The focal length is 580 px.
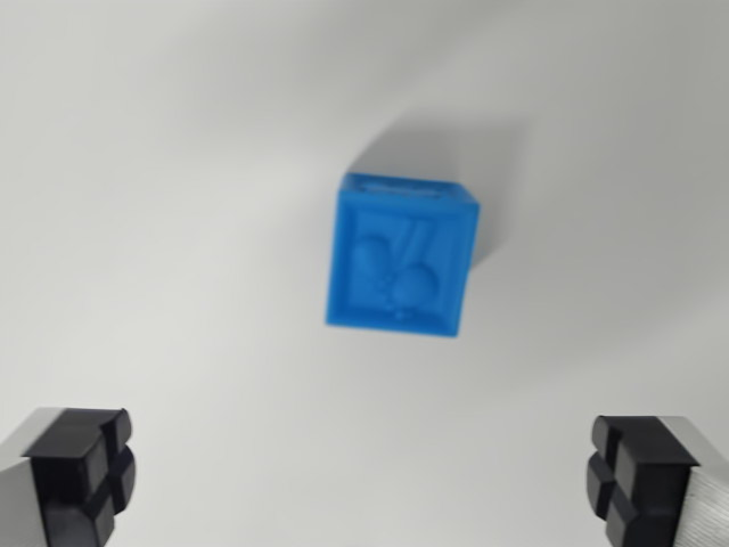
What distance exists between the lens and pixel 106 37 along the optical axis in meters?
0.250

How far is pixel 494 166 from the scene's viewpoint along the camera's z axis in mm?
264

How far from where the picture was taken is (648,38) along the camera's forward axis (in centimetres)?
24.9

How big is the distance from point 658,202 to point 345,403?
0.180 meters

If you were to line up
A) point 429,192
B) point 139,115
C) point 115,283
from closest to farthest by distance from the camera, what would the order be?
point 429,192, point 139,115, point 115,283

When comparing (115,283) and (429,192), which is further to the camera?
(115,283)

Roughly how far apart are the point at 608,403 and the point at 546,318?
5.9cm

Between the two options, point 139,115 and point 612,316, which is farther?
point 612,316

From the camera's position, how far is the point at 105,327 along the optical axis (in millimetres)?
288

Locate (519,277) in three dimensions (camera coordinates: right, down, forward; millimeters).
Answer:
(71, 1, 279)

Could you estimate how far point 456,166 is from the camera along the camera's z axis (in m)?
0.264

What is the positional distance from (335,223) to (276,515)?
184 mm

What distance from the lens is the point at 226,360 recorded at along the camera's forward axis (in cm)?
29.3

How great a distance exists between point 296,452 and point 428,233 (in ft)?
0.501

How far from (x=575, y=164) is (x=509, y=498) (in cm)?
18.0

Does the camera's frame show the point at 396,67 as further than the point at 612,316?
No

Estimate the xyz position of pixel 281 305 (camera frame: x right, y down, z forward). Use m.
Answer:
(-0.045, 0.015, 0.284)

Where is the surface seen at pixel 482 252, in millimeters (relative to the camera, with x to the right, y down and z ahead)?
(52, -11, 276)

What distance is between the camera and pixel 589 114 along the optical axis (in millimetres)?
258

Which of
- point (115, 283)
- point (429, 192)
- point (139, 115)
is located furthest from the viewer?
point (115, 283)

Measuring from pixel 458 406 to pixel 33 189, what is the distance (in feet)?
0.756

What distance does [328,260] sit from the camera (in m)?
0.278

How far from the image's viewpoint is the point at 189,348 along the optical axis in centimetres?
29.1
